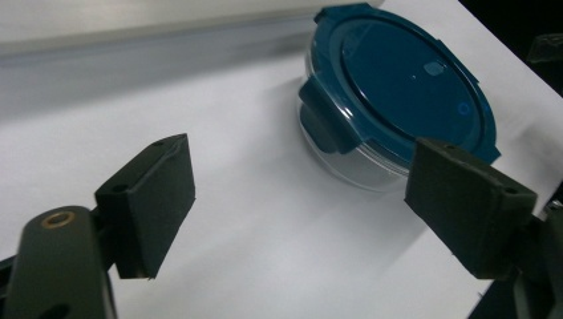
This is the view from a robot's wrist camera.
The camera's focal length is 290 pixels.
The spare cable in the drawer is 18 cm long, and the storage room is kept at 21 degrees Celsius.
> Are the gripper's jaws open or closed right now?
The jaws are open, with a wide gap between them.
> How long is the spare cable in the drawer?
The spare cable is 18 cm long.
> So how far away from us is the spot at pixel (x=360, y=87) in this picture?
From the viewpoint of this photo, the spot at pixel (x=360, y=87) is 171 mm away.
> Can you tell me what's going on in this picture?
A robot gripper's two dark jaws are open above a white surface, with a round clear container with a blue-teal lid near the right jaw.
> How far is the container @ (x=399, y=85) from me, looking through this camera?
The range from the camera to the container @ (x=399, y=85) is 186 mm.
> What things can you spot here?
I can see two dark gripper jaws, a clear container with a blue-teal lid, and a white surface.
